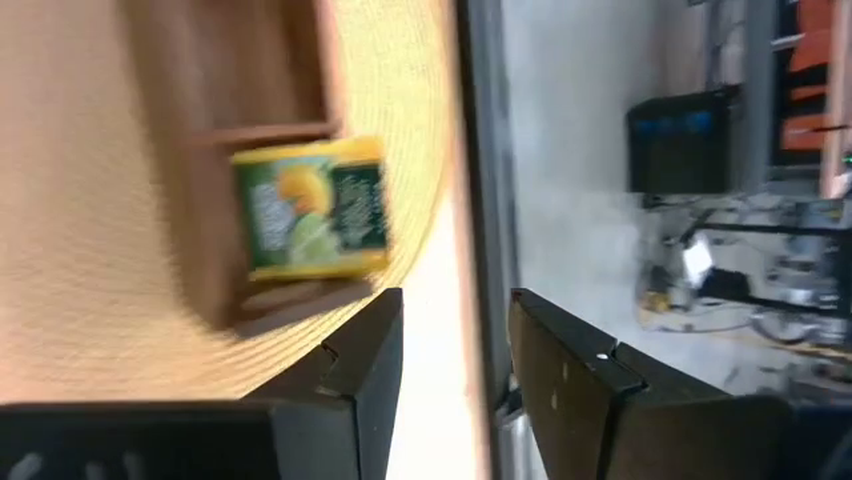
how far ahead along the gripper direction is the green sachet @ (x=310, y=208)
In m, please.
0.094 meters

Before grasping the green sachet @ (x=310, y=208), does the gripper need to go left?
Yes

